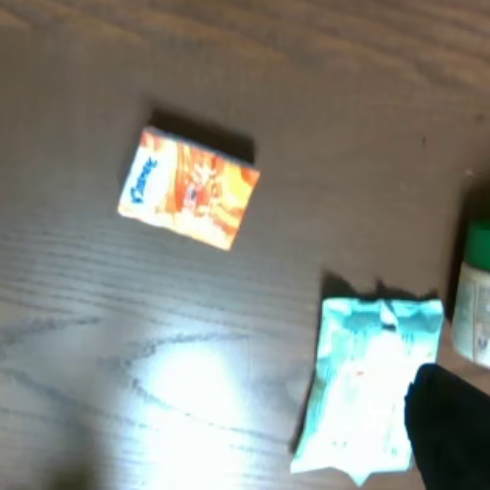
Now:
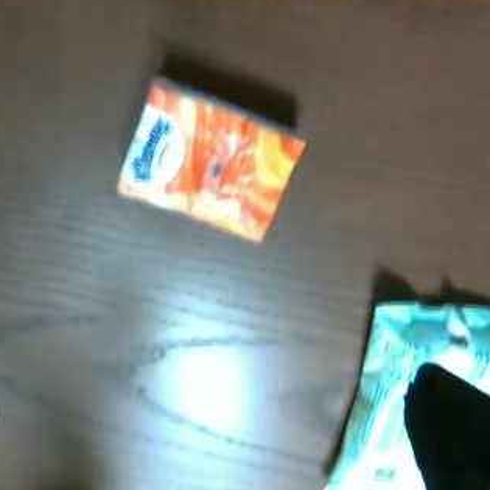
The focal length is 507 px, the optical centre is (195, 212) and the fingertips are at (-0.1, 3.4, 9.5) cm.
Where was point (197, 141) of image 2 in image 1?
[178, 173]
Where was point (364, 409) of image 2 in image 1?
[319, 389]
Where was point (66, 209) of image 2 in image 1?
[74, 229]
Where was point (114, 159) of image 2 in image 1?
[113, 188]
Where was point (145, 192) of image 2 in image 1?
[139, 213]
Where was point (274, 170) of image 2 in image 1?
[237, 193]
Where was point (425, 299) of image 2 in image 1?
[363, 296]
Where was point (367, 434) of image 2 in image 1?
[323, 409]
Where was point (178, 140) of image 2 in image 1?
[163, 173]
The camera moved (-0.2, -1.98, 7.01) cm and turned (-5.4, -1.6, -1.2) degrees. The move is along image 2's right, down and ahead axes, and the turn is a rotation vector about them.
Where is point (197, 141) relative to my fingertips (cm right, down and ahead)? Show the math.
Same point in image 1: (178, 173)
Lens distortion: small
Corrected for the turn = (178, 173) rotated by (5.4, 1.6, 1.2) degrees = (193, 124)
Parallax in y = 124 - 141 = -17 px
Pixels from centre = 124 - 212 = -88 px
Depth = (focal length × move down - pixels from centre × move ahead) / parallax = (507 × (-1.98) - (-88) × 7.01) / (-17) = (-1003.86 - (-616.88)) / (-17) = -386.98 / (-17) = 22.8 cm
Right of the camera = (x - centre x) × depth / focal length = (197 - 195) × 22.8 / 507 = 0.1 cm
Down from the camera = (y - centre y) × depth / focal length = (141 - 212) × 22.8 / 507 = -3.2 cm
Offset = (right, down, depth) - fingertips = (0.1, -3.2, 22.8) - (-0.1, 3.4, 9.5) = (0.2, -6.6, 13.3) cm
Between the fingers? no
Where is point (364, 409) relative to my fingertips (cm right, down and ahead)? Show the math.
Same point in image 1: (319, 389)
Lens distortion: small
Corrected for the turn = (319, 389) rotated by (5.4, 1.6, 1.2) degrees = (327, 341)
Parallax in y = 341 - 409 = -68 px
Pixels from centre = 341 - 212 = 129 px
Depth = (focal length × move down - pixels from centre × move ahead) / parallax = (507 × (-1.98) - 129 × 7.01) / (-68) = (-1003.86 - 904.29) / (-68) = -1908.15 / (-68) = 28.1 cm
Right of the camera ≈ 9.5 cm
Down from the camera ≈ 11.1 cm
Offset = (right, down, depth) - fingertips = (9.5, 11.1, 28.1) - (-0.1, 3.4, 9.5) = (9.6, 7.7, 18.6) cm
Between the fingers? no
